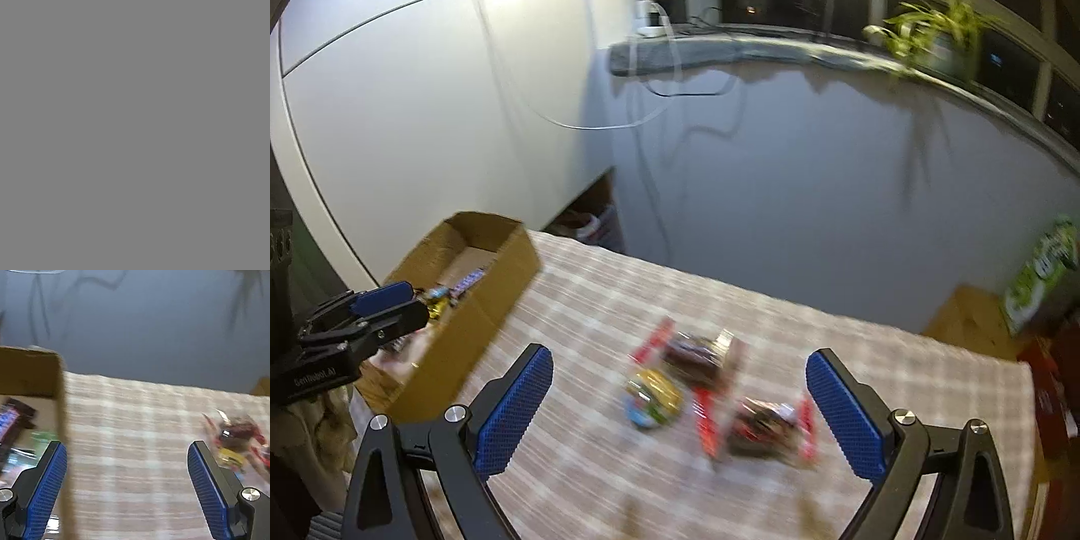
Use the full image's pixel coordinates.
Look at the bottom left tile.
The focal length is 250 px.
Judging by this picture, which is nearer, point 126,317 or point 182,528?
point 182,528

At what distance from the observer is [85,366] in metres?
0.809

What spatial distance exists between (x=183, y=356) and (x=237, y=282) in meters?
0.306

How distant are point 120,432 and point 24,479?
190 mm

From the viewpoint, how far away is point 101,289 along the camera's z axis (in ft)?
2.064

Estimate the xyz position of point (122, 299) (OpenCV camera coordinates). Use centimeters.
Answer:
(-3.4, -29.5, 65.7)

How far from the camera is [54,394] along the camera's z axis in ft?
0.901

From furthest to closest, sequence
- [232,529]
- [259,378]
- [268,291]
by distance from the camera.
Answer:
[259,378] > [268,291] > [232,529]

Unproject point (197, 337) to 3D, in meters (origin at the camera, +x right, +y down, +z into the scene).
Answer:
(0.202, -0.213, 0.771)

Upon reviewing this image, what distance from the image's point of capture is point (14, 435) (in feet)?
0.709

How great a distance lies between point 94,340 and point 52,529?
64.2cm

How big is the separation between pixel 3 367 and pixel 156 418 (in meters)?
0.185

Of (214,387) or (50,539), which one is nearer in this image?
(50,539)

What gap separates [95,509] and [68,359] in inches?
25.55

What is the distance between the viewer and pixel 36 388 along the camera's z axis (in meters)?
0.265

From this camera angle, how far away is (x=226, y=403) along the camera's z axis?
35.6 centimetres

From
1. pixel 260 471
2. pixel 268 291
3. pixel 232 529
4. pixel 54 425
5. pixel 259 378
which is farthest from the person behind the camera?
pixel 259 378

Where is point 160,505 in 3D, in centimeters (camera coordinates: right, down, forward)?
(2.5, 9.6, 22.4)

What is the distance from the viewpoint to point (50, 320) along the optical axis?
679 mm

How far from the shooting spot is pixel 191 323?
0.732m

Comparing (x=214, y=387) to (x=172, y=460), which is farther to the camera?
(x=214, y=387)

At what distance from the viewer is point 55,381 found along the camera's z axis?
0.856ft

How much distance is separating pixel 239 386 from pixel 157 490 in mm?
840
